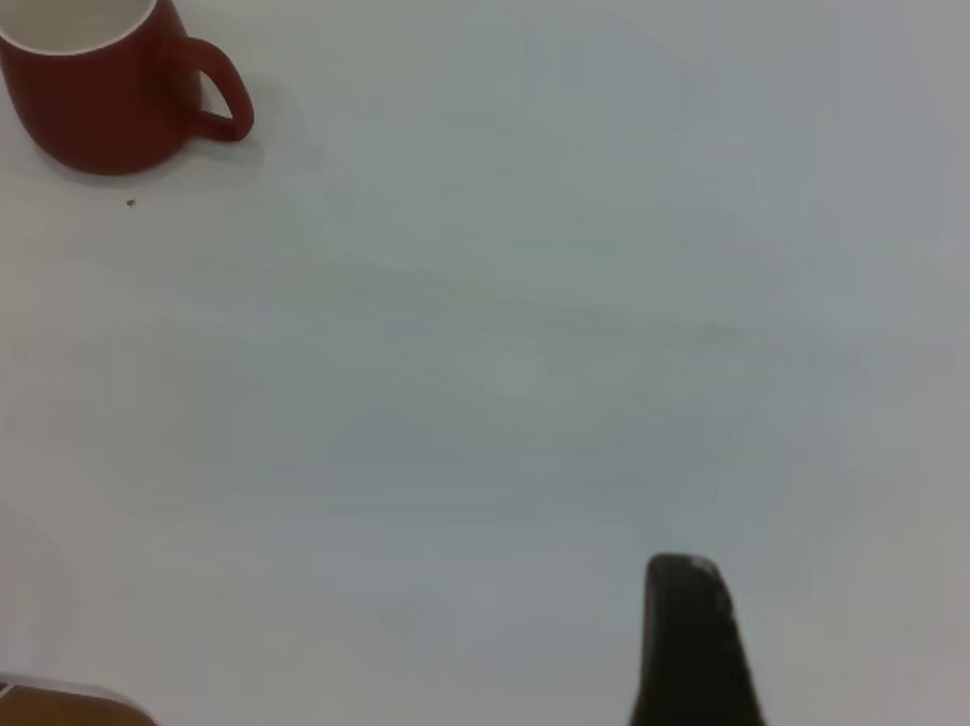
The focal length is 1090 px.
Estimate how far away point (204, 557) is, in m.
0.48
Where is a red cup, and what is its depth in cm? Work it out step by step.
Location: (86, 93)
Edge pixels: (7, 90), (184, 33)
Apparent size = √((184 - 7)² + (90 - 33)²) = 186 px
Actual size ≈ 9.0 cm
Distance from the camera = focal length × actual size / apparent size = 1090 × 9.0 / 186 = 52.7 cm
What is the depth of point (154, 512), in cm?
49.0
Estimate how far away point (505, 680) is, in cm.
45.4
